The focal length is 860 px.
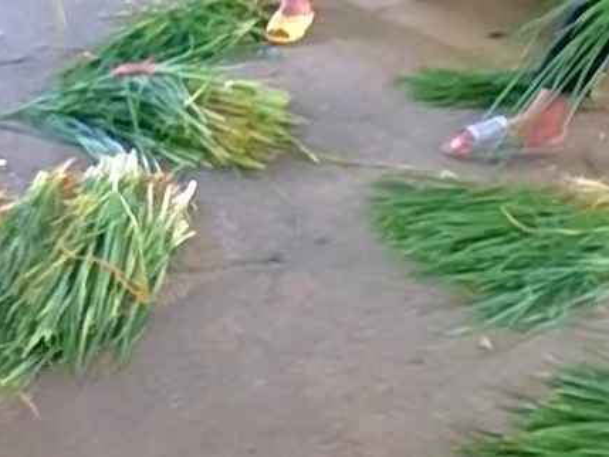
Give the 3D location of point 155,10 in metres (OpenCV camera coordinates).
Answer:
(-0.410, -0.599, 2.370)

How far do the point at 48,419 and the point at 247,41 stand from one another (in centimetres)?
143.8

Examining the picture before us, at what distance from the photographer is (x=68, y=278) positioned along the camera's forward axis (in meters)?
1.296

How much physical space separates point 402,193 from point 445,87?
574mm

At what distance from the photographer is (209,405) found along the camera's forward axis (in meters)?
1.170

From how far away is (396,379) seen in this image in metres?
1.232

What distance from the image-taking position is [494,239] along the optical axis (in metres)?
1.489

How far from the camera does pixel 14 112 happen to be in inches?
75.23

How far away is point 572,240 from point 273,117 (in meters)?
0.678

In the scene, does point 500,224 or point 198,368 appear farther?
point 500,224

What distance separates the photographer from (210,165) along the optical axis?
1745 millimetres

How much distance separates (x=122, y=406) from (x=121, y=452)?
0.256ft

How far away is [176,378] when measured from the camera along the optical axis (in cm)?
121.0

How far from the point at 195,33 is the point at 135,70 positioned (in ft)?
1.431

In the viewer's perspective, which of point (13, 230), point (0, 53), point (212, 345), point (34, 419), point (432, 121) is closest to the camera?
point (34, 419)

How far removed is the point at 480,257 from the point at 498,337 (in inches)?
7.17

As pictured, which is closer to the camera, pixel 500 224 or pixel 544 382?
pixel 544 382

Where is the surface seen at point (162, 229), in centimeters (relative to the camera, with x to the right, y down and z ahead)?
(-24.2, 0.1, 146.8)

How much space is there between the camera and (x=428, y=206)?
1.587m

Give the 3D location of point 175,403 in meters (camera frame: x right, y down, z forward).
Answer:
(-0.175, 0.238, 1.169)

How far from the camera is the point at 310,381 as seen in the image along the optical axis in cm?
121.3

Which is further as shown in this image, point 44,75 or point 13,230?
point 44,75

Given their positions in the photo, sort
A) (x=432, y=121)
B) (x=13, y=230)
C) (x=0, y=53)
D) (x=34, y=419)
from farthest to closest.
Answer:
(x=0, y=53)
(x=432, y=121)
(x=13, y=230)
(x=34, y=419)
